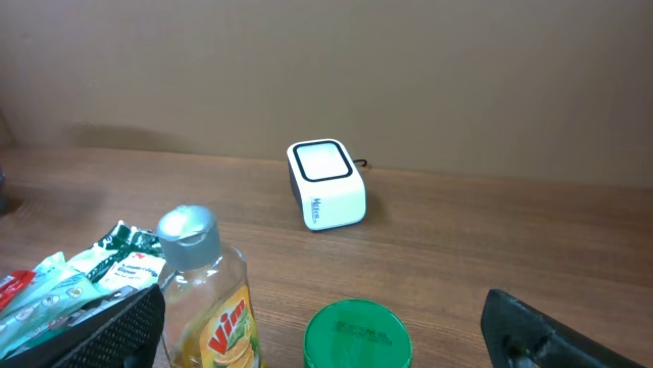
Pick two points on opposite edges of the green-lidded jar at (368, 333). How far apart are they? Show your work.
Physical span ≈ 6.4 cm
Opposite edges: (304, 333), (408, 333)
Span in the image = 408 − 304 = 104 px
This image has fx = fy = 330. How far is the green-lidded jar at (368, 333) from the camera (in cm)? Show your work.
Distance = focal length × physical span ÷ span in the image = 330 × 6.4 ÷ 104 = 20.3 cm
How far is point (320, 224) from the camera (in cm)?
44.9
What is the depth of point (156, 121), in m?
0.727
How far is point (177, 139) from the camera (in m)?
0.733
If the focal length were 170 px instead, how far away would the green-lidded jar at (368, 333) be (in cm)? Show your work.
Distance = focal length × physical span ÷ span in the image = 170 × 6.4 ÷ 104 = 10.5 cm
